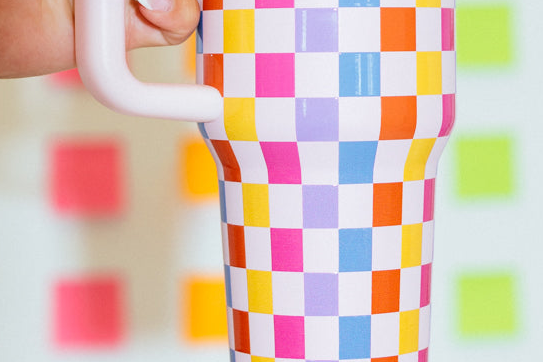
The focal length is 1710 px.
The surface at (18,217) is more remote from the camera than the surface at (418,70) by 0.66 m.
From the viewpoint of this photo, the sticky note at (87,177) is 1.82 m away.
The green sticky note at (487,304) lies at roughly 1.89 m from the camera.
